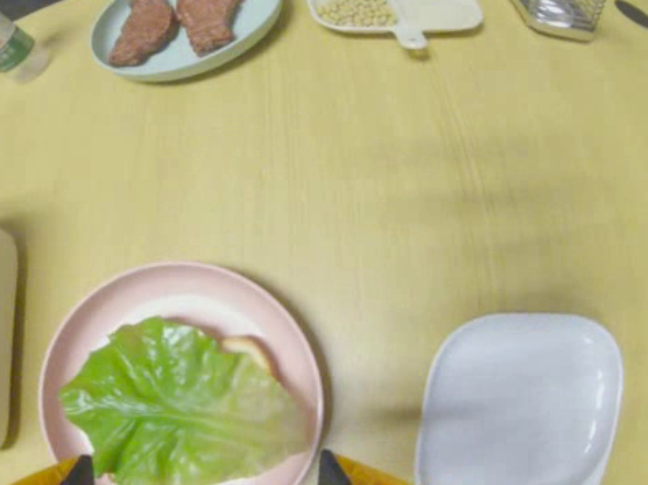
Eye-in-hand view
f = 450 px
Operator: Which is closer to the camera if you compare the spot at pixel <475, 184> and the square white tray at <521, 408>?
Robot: the square white tray at <521, 408>
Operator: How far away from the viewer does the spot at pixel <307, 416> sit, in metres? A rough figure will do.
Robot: 0.25 metres
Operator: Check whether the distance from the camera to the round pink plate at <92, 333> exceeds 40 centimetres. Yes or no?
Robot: no
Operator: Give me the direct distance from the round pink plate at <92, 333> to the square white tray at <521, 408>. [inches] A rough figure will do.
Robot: 12 inches
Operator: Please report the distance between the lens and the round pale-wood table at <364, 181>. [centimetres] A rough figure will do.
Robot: 32 centimetres
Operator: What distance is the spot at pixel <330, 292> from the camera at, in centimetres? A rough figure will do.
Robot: 29 centimetres
